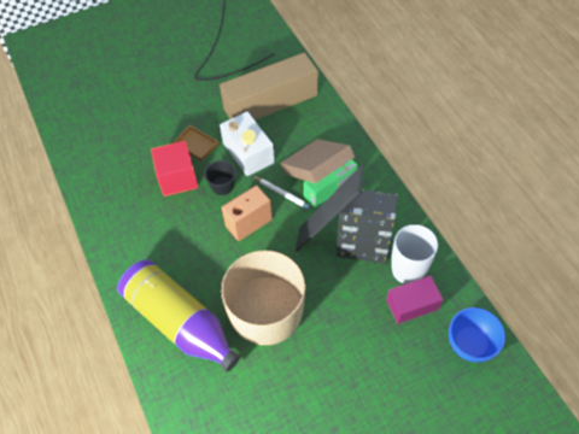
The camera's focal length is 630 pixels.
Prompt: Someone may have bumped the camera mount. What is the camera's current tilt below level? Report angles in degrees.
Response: 58

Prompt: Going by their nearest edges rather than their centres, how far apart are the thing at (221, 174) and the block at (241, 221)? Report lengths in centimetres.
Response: 5

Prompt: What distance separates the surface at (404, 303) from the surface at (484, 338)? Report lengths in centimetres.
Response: 14

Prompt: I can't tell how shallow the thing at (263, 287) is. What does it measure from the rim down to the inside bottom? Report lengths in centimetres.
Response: 8

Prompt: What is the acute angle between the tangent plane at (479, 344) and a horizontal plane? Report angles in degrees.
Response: 0

